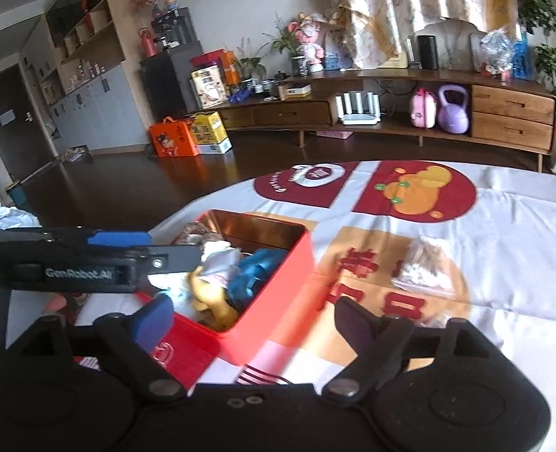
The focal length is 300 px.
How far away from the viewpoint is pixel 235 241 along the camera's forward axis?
481 mm

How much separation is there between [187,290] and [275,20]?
2.106 metres

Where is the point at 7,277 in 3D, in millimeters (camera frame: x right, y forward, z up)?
(-134, 105, -26)

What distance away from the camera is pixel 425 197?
48.3 centimetres

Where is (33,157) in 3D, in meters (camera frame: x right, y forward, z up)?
(-4.172, 3.860, 1.210)

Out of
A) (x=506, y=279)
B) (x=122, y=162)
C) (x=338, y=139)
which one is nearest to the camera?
(x=506, y=279)

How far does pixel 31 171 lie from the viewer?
386.4 centimetres

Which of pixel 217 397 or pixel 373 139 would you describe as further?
pixel 373 139

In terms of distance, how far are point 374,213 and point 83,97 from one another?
3852 millimetres

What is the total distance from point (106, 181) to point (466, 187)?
2.775m

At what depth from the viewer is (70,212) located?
6.931 ft

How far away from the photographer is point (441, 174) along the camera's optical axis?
531 millimetres

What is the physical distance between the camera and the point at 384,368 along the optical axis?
0.065 m

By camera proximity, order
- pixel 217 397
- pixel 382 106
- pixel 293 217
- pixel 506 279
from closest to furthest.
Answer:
1. pixel 217 397
2. pixel 506 279
3. pixel 293 217
4. pixel 382 106

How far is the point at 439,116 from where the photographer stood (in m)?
1.435

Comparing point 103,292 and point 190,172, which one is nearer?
point 103,292

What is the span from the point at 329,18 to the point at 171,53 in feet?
4.029

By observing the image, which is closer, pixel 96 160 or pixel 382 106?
pixel 382 106

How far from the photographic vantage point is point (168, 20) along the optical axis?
6.606 ft

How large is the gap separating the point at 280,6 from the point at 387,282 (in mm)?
2080

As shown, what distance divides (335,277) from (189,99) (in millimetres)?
2259

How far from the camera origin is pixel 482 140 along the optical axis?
4.320 ft

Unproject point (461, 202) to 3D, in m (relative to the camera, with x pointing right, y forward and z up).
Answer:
(0.316, 0.452, 0.041)
